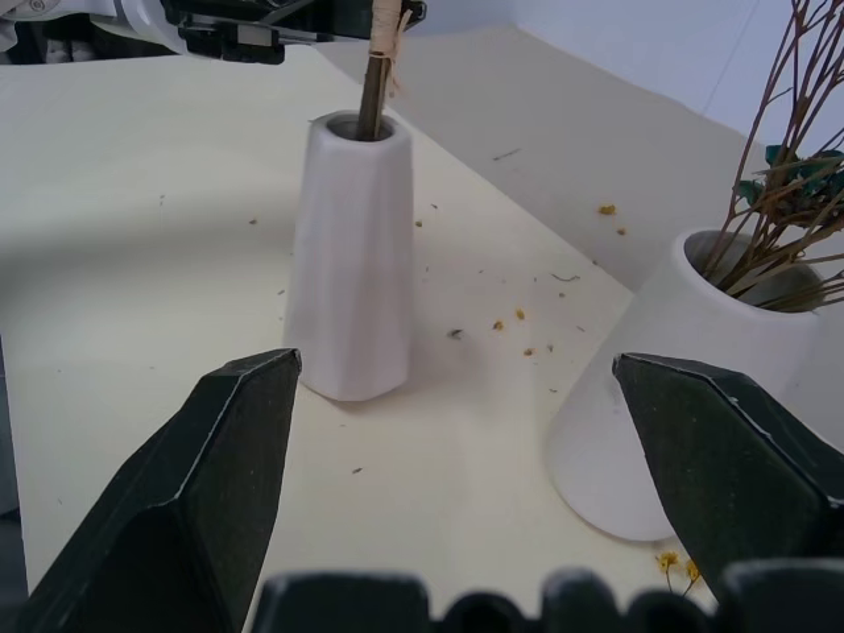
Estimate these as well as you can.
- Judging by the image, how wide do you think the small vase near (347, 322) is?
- Roughly 0.057 m.
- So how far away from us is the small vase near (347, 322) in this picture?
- Maybe 0.263 m.
